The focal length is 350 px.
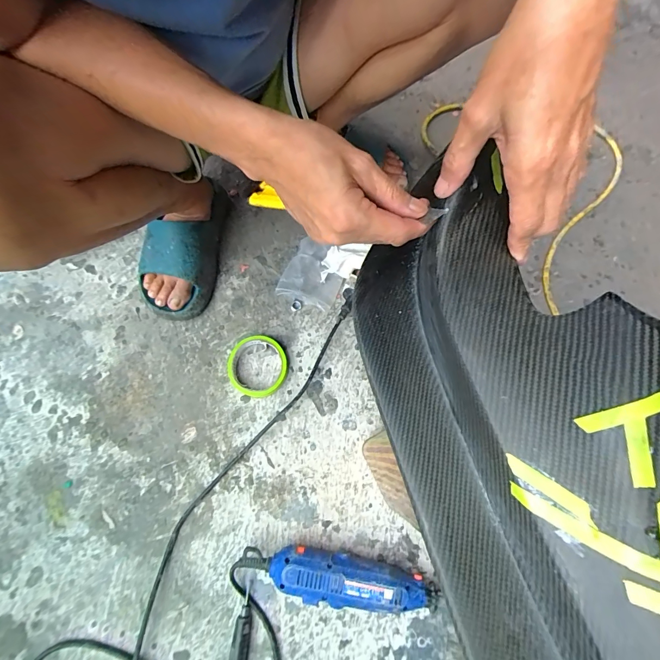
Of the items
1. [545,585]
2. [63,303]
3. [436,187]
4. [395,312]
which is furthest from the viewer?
[63,303]

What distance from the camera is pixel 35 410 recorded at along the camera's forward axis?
0.507 m

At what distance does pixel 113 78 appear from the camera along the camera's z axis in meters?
0.259

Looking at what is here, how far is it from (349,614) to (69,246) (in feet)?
1.715

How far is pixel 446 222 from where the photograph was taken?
0.259 meters

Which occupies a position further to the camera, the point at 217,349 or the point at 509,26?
the point at 217,349

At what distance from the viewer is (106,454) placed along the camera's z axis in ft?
1.629

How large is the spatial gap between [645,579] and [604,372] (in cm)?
10.9

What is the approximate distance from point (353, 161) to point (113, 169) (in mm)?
218

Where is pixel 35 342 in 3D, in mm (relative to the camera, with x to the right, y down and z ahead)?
(-466, 20, 546)

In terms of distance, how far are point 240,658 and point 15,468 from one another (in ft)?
1.289

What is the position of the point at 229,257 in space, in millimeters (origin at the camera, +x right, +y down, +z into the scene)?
(-176, -127, 607)

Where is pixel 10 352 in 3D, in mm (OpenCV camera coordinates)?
(-496, 34, 536)

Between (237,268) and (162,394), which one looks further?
(237,268)

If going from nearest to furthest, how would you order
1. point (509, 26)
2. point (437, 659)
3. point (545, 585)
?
point (509, 26), point (545, 585), point (437, 659)

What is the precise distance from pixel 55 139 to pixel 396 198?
9.31 inches

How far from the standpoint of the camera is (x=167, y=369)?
21.23 inches

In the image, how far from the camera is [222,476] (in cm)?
49.1

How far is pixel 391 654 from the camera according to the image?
42.9cm

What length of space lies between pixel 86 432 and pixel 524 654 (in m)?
0.561

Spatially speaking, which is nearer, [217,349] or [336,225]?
[336,225]

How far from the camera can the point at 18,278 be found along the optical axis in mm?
580

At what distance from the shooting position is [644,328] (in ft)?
0.715
